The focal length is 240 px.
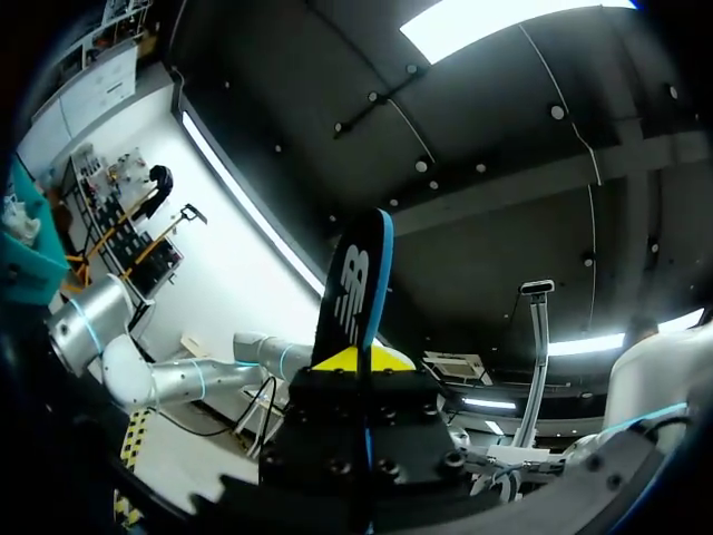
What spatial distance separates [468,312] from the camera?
10.280 ft

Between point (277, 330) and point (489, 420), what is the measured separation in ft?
17.054

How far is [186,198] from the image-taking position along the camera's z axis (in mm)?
2377

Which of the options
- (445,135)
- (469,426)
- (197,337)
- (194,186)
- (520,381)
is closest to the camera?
(445,135)

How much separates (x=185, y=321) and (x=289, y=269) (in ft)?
5.520

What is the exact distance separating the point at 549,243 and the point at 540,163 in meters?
0.952

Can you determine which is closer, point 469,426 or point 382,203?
point 382,203

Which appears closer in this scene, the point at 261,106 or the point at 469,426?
the point at 261,106

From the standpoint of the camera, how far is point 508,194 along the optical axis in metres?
1.491

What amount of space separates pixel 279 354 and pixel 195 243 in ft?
9.248

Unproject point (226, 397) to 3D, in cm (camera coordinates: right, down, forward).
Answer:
(-180.7, 180.5, 229.1)

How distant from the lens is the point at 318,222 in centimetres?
331.1

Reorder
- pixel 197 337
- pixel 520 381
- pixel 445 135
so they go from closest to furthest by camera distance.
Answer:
1. pixel 445 135
2. pixel 197 337
3. pixel 520 381

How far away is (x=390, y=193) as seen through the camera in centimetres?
254.2

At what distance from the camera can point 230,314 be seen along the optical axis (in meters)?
2.606

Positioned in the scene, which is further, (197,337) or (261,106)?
(261,106)

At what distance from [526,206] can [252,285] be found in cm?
331.2

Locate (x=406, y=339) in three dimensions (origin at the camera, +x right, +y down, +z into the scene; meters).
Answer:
(0.729, 1.394, 3.908)

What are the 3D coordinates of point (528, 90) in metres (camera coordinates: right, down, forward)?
(1.217, -1.254, 1.061)

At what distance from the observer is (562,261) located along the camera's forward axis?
1.792m

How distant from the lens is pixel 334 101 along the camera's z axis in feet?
6.740

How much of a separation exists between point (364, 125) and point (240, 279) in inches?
94.73

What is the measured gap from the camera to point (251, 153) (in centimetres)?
273.3
